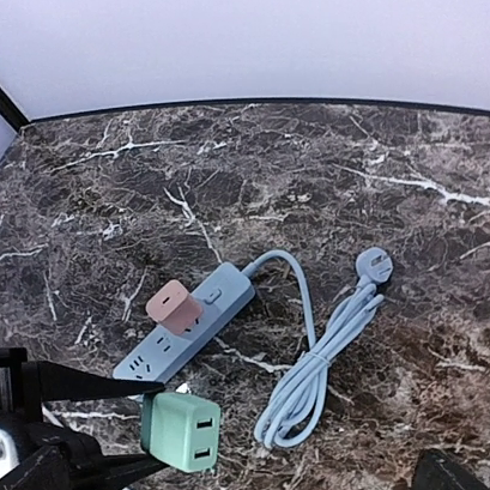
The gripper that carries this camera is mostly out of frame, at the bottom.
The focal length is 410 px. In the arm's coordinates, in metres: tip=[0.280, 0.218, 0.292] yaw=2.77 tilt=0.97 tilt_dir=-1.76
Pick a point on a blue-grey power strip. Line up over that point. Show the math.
Blue-grey power strip: pixel (186, 328)
Where the gripper would land: (326, 474)
Offset right in the image: about -0.128 m
Offset up in the image: about 0.147 m
Image right, in the arm's axes = (cos(yaw), sin(yaw)) = (cos(2.77), sin(2.77)) = (-0.932, 0.363)
Image up, in the arm's axes = (-sin(yaw), cos(yaw)) = (-0.363, -0.932)
Move = offset right * image right + offset up * image up = -0.128 * (-0.932, 0.363) + 0.147 * (-0.363, -0.932) = (0.066, -0.183) m
New position = tip + move = (0.280, 0.218) + (0.066, -0.183) = (0.346, 0.035) m
Length of the move = sqrt(0.066^2 + (-0.183)^2) = 0.195 m
Lined up already (within 0.02 m)? 0.195 >= 0.02, so no
